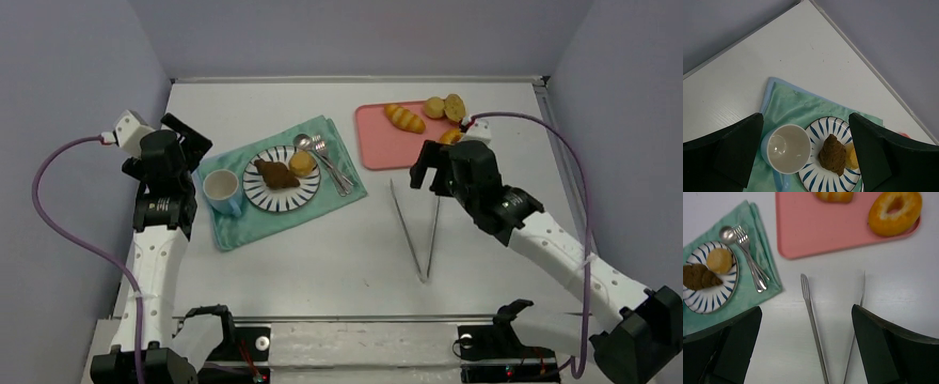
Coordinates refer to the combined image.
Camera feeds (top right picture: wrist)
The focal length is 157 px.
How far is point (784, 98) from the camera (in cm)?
38.0
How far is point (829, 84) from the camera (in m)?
0.466
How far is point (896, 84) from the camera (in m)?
0.591
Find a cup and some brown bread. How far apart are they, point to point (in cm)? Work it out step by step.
Cup: at (788, 148), depth ≈ 33.5 cm
Brown bread: at (833, 154), depth ≈ 34.8 cm
Gap across the image ≈ 9.9 cm
Depth gap = 34.8 − 33.5 = 1.3 cm
Total distance = √(gap across the image² + depth gap²) = √(9.9² + 1.3²) = 10.0 cm
